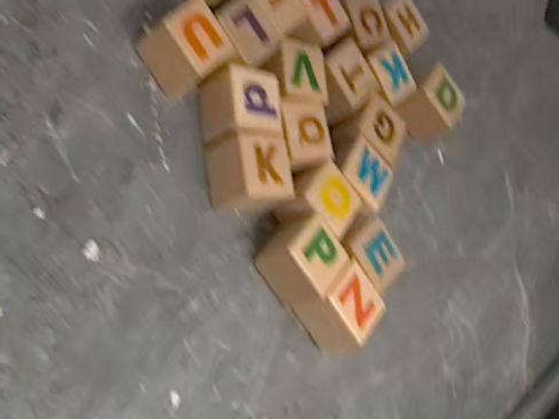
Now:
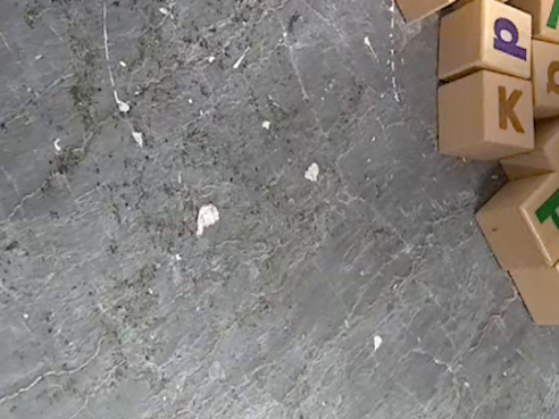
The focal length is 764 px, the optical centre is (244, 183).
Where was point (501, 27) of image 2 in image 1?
[251, 91]
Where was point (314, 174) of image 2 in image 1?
[93, 251]
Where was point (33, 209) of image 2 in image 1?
out of view
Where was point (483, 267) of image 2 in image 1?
[267, 309]
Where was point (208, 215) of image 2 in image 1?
out of view
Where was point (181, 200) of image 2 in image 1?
out of view
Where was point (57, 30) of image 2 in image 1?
out of view
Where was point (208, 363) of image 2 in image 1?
out of view
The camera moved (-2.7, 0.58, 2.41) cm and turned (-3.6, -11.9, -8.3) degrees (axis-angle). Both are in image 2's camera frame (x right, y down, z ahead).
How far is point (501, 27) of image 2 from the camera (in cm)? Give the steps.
Match in image 1: (251, 91)
Lens distortion: small, but non-square pixels can throw off triangulation
Depth ≈ 33.7 cm
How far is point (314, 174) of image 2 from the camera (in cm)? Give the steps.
Match in image 1: (93, 251)
Lens distortion: small
Corrected for the turn = (93, 251) rotated by (3.6, 11.9, 8.3) degrees = (249, 191)
Parallax in x = 249 − 314 = -65 px
Pixels from centre = 249 − 244 = 5 px
Depth = (focal length × move right − pixels from centre × move ahead) / parallax = (764 × (-2.7) − 5 × 2.41) / (-65) = (-2062.8 − 12.05) / (-65) = -2074.85 / (-65) = 31.9 cm
